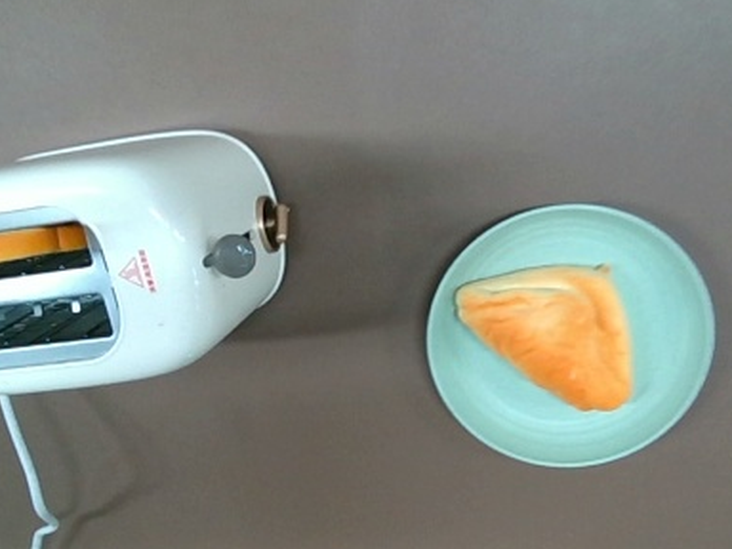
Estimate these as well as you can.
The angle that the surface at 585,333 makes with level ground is 26 degrees.
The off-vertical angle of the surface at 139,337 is 86 degrees.
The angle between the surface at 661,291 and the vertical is 81 degrees.
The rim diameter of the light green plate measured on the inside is 192 millimetres.
